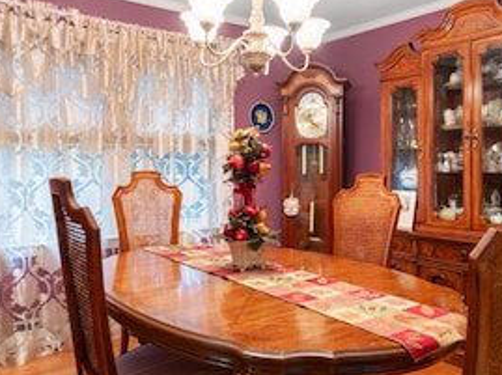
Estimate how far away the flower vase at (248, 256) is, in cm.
203.7
